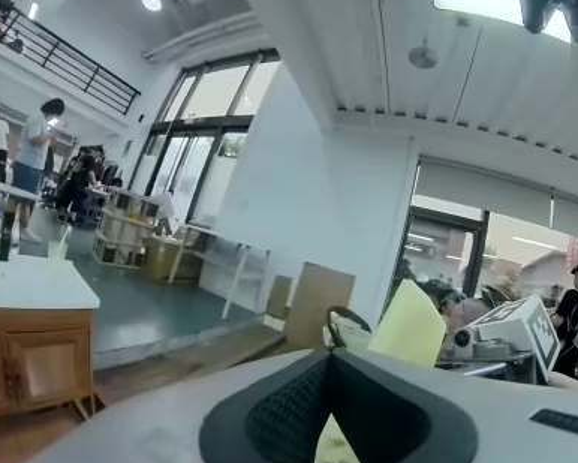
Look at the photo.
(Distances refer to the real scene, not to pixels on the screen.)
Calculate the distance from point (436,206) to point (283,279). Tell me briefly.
About 1.92 m apart.
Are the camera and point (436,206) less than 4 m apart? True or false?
True
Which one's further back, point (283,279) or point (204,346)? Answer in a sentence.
Point (283,279) is further.
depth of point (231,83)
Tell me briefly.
4.13 m from the camera.
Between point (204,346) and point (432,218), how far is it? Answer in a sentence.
That's roughly 2.52 m.
